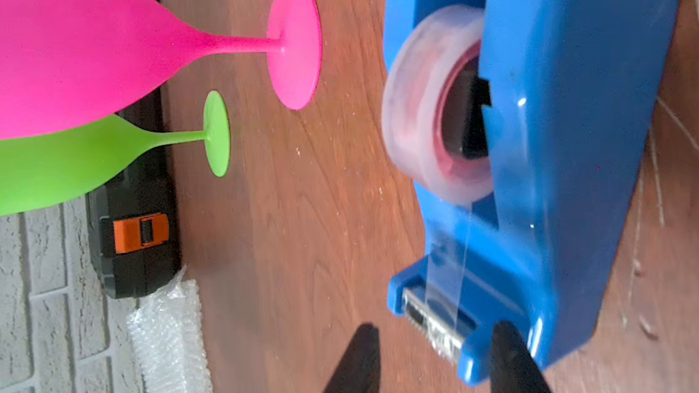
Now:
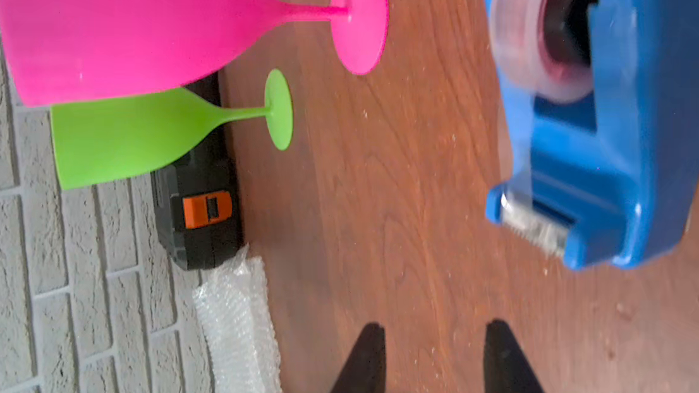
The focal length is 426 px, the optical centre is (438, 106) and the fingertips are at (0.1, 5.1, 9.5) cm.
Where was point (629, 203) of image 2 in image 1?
[532, 305]
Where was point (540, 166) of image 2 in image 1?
[445, 253]
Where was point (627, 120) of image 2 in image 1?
[526, 226]
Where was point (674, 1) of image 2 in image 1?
[571, 110]
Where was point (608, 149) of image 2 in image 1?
[511, 249]
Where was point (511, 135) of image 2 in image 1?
[422, 212]
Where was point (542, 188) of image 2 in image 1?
[446, 279]
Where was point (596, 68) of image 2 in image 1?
[494, 170]
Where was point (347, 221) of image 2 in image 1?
[279, 261]
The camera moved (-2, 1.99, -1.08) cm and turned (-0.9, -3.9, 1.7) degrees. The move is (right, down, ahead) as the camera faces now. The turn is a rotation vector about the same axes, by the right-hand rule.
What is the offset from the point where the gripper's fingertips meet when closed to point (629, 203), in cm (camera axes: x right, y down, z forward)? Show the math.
Match in image 1: (532, 305)
Lens distortion: small
Corrected for the turn = (532, 305) rotated by (0.9, 3.9, -1.7) degrees = (568, 297)
Parallax in y = 297 - 203 = 94 px
Pixels from centre = 297 - 106 = 191 px
Depth = (focal length · move down - pixels from centre · move ahead) / parallax = (426 · 1.99 - 191 · (-1.08)) / 94 = (847.74 - (-206.28)) / 94 = 1054.02 / 94 = 11.2 cm
Right of the camera ≈ 5.0 cm
Down from the camera ≈ 2.4 cm
Offset = (right, down, depth) - fingertips = (5.0, 2.4, 11.2) - (0.1, 5.1, 9.5) = (4.9, -2.7, 1.7) cm
Between the fingers? no
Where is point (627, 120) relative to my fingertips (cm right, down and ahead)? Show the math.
Match in image 1: (526, 226)
Lens distortion: small
Corrected for the turn = (526, 226) rotated by (0.9, 3.9, -1.7) degrees = (560, 218)
Parallax in y = 218 - 120 = 98 px
Pixels from centre = 218 - 106 = 112 px
Depth = (focal length · move down - pixels from centre · move ahead) / parallax = (426 · 1.99 - 112 · (-1.08)) / 98 = (847.74 - (-120.96)) / 98 = 968.7 / 98 = 9.9 cm
Right of the camera = (x - centre x) · depth / focal length = (627 - 438) · 9.9 / 426 = 4.4 cm
Down from the camera = (y - centre y) · depth / focal length = (120 - 106) · 9.9 / 426 = 0.3 cm
Offset = (right, down, depth) - fingertips = (4.4, 0.3, 9.9) - (0.1, 5.1, 9.5) = (4.3, -4.8, 0.4) cm
Between the fingers? no
